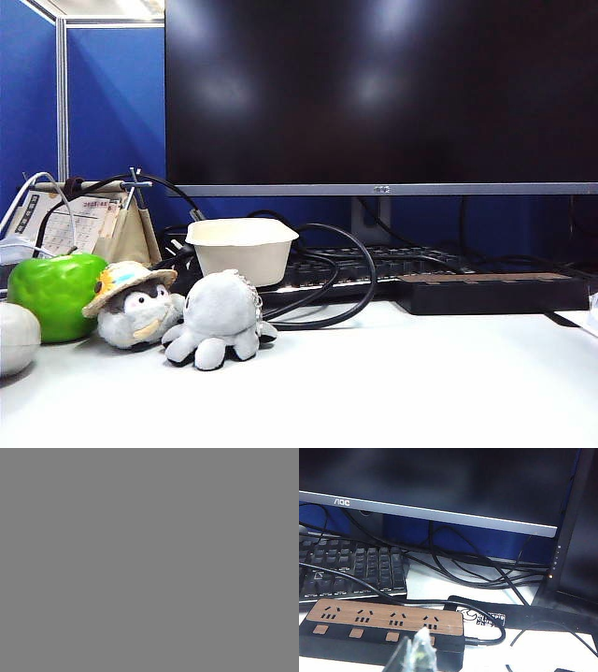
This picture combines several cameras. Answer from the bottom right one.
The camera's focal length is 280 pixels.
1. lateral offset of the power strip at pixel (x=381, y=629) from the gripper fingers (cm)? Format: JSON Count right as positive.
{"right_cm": -6.3}
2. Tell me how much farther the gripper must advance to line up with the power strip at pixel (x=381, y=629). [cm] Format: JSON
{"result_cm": 16.9}
